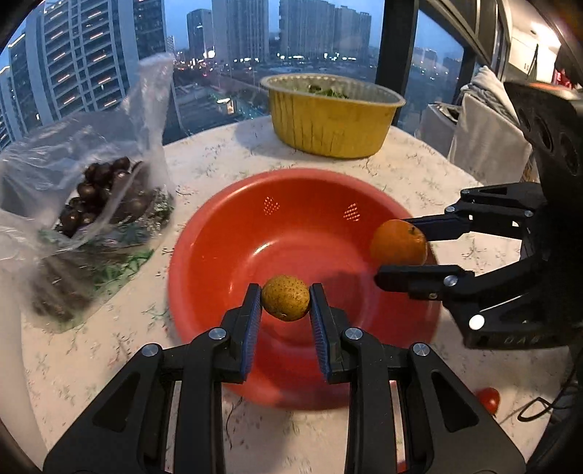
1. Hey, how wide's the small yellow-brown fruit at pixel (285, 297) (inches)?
1.0 inches.
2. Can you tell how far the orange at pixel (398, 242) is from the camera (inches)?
5.1 inches.
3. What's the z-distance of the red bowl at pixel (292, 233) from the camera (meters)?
0.224 meters.
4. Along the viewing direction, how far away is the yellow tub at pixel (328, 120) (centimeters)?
27.7 centimeters.
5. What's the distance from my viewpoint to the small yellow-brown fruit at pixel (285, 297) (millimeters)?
111 millimeters.
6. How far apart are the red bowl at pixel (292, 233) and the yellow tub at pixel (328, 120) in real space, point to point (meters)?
0.172 meters.
